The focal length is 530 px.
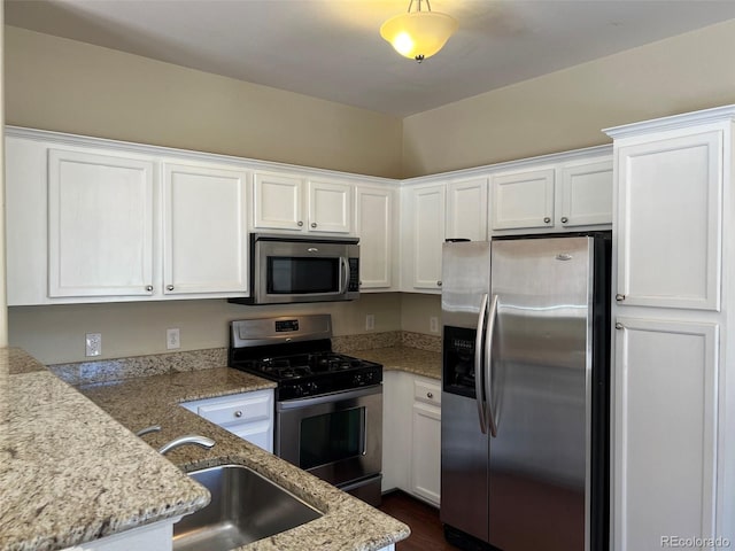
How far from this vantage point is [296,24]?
2.60 meters

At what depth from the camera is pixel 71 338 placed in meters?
2.83

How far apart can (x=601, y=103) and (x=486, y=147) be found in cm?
82

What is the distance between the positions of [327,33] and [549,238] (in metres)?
1.50

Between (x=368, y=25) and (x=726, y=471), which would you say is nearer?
(x=726, y=471)

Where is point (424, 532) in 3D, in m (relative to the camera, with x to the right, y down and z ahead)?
(0.33, 1.50, 3.11)

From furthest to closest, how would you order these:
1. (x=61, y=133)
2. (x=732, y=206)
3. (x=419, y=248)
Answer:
(x=419, y=248), (x=61, y=133), (x=732, y=206)

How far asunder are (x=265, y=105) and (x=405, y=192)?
1131mm

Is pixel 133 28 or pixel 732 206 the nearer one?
pixel 732 206

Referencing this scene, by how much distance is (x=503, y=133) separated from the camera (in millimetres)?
3592

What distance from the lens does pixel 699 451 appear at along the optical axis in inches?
84.2

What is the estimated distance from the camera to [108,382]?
9.48 ft

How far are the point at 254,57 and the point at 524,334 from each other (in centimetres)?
212

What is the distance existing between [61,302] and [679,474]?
2832mm

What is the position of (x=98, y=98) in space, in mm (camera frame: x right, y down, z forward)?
(-1472, -970, 2910)

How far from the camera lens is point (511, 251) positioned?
2590 mm

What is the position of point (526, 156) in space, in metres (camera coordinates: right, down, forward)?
(1.03, -0.77, 3.46)

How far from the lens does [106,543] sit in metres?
0.68

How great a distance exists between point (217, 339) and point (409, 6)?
2190 mm

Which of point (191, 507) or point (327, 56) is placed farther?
point (327, 56)

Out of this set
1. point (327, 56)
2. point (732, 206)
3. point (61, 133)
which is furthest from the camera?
point (327, 56)

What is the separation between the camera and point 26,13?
8.21 feet

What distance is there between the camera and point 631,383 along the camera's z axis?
2.34 m
